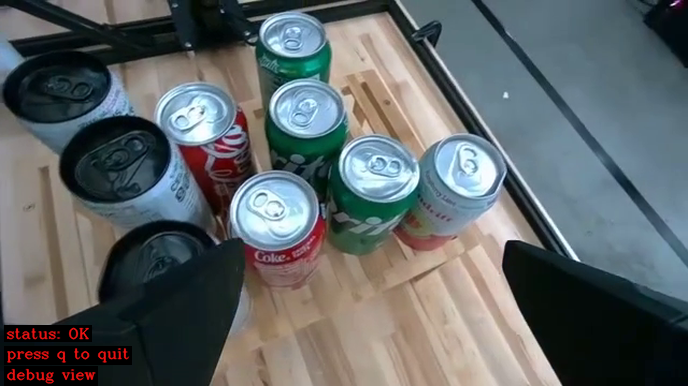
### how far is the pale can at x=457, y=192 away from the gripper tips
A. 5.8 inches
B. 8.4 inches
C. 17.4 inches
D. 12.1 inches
A

